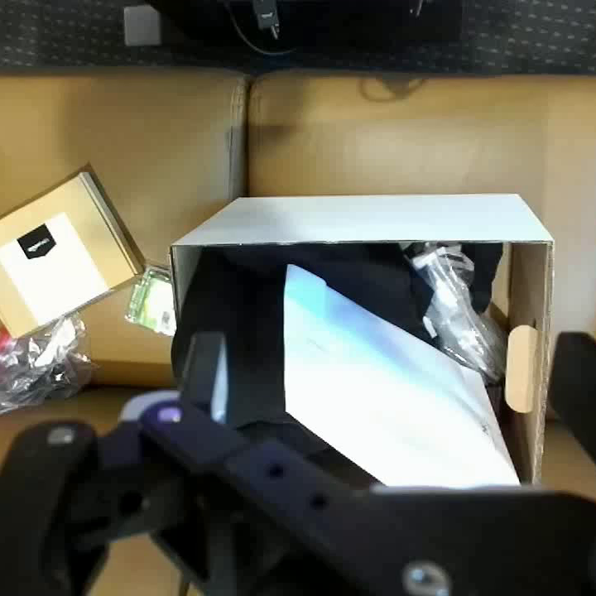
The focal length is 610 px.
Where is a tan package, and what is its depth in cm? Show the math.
Position in the image: (54, 253)
Edge pixels: (21, 207), (78, 307)
Size in the image = √((78 - 21)² + (307 - 207)²) = 115 px
True size ≈ 16.6 cm
Depth = focal length × true size / size in the image = 610 × 16.6 / 115 = 88.1 cm
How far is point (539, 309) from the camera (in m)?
0.61
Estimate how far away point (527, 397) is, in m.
0.65
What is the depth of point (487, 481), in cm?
60.9
